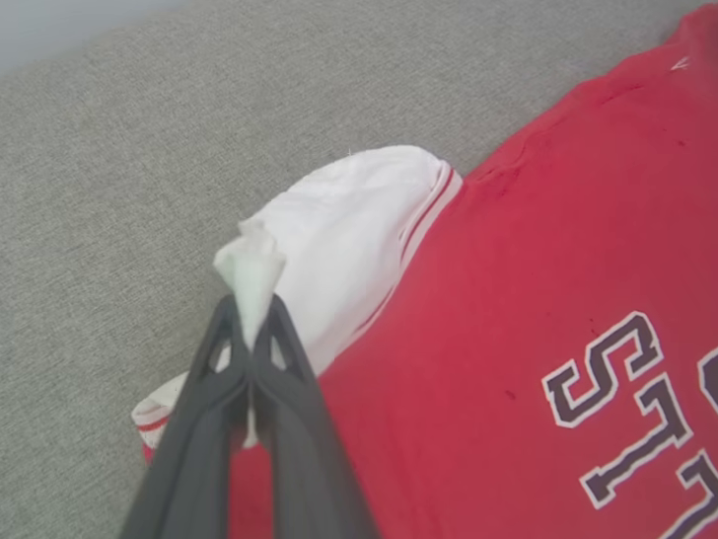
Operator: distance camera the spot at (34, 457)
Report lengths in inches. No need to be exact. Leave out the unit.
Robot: 6
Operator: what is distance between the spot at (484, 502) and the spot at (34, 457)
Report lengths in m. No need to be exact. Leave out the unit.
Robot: 0.17
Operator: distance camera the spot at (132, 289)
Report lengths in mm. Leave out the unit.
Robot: 200
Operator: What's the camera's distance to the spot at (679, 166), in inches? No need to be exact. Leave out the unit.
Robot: 12
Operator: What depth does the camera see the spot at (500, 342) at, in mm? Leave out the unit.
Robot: 224
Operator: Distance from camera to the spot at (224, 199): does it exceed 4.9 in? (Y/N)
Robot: Y
